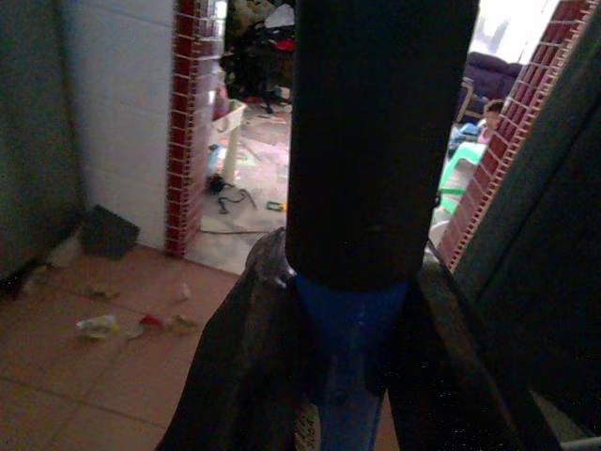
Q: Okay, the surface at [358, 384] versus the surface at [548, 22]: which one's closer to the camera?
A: The surface at [358, 384].
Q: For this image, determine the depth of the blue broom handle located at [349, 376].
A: 7.3 centimetres.
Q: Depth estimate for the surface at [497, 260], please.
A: 114.2 centimetres.
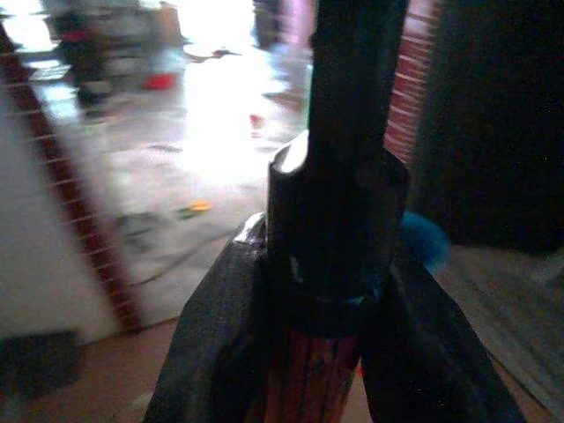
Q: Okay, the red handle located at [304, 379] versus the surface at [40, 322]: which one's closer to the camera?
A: The red handle located at [304, 379].
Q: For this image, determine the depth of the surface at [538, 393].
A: 87.8 centimetres.
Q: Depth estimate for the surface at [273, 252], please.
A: 6.5 centimetres.
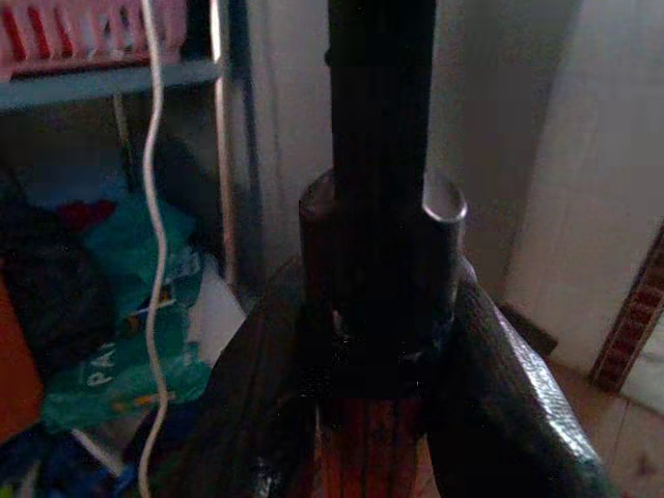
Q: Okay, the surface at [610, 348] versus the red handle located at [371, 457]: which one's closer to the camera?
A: The red handle located at [371, 457].
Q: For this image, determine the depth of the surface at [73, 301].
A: 50.3 centimetres.
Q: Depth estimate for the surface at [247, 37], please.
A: 54.0 centimetres.
